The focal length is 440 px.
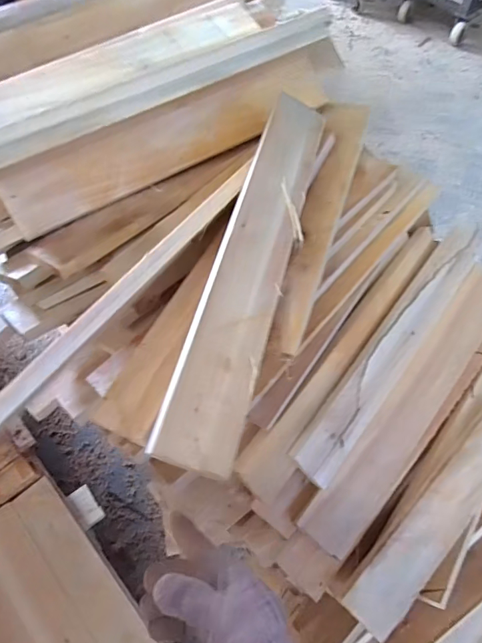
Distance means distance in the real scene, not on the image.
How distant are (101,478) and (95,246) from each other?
74.7 cm

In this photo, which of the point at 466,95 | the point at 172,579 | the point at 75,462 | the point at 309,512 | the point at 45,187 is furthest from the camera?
the point at 466,95

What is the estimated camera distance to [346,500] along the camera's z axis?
0.58 metres

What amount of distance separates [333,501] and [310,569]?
3.63 inches

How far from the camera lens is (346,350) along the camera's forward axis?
1.976 feet

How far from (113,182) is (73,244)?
0.10 meters

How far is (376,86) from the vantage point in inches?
89.88

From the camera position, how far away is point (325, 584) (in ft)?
1.87

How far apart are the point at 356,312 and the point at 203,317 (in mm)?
284

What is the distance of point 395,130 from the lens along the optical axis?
6.794ft

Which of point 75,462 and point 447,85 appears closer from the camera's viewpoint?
point 75,462

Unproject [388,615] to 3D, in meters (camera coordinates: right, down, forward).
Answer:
(0.191, 0.379, 0.564)

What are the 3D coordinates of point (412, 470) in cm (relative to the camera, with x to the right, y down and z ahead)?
(24.1, 20.9, 61.5)

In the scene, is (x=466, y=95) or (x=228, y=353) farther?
(x=466, y=95)

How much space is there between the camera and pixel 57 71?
577mm

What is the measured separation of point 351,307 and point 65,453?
2.792 ft

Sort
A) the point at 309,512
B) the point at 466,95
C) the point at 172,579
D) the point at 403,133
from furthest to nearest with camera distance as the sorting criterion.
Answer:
the point at 466,95 → the point at 403,133 → the point at 309,512 → the point at 172,579

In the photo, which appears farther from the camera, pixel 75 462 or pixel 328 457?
pixel 75 462

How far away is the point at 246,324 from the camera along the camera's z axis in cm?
43.8

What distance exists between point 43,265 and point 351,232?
39.7cm

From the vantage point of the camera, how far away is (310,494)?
0.57 meters

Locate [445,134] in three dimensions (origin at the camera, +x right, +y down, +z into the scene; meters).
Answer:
(0.956, -0.872, 2.041)

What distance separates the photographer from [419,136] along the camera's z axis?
6.711ft
